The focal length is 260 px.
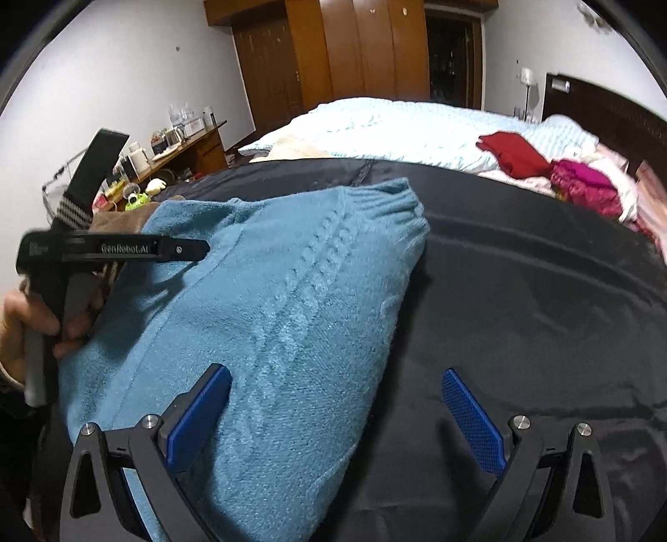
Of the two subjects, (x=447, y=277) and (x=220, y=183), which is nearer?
(x=447, y=277)

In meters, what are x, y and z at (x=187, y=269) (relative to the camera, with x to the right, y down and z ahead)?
(-0.112, -0.017, 0.168)

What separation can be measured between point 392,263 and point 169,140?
2468 mm

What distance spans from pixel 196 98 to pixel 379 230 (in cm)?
321.2

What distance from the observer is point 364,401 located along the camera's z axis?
0.104 meters

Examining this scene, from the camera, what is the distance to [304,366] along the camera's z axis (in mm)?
99

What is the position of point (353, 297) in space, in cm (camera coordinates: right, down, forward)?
(0.7, 0.2, 11.9)

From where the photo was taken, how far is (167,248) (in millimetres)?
146

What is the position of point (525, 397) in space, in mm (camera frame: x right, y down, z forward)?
(124, 69, 124)

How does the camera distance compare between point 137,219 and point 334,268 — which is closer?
point 334,268

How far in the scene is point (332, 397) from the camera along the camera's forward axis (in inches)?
3.74

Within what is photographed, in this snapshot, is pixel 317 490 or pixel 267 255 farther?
pixel 267 255

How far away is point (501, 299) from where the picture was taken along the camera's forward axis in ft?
0.573

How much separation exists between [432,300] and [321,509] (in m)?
0.157

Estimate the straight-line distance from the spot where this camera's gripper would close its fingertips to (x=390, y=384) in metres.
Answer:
0.043

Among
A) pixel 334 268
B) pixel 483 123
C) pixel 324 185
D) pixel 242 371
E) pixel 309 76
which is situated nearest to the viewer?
pixel 242 371

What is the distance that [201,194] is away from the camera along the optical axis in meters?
0.383

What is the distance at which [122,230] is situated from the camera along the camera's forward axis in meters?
0.214

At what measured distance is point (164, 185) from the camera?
468mm

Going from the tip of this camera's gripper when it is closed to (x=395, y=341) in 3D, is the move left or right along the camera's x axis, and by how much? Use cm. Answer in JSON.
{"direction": "right", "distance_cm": 3.8}

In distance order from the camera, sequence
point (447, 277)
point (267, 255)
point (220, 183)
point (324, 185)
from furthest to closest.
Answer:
point (220, 183)
point (324, 185)
point (447, 277)
point (267, 255)

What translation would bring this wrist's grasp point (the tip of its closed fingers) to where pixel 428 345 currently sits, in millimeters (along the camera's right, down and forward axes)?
(60, -1, 33)

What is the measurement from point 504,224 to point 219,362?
0.288 meters

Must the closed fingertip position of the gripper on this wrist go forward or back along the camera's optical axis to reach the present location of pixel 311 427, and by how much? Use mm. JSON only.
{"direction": "back", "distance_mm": 43}

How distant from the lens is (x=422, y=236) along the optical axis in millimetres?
171

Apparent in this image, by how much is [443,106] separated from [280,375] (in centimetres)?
189.3

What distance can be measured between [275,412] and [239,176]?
426 millimetres
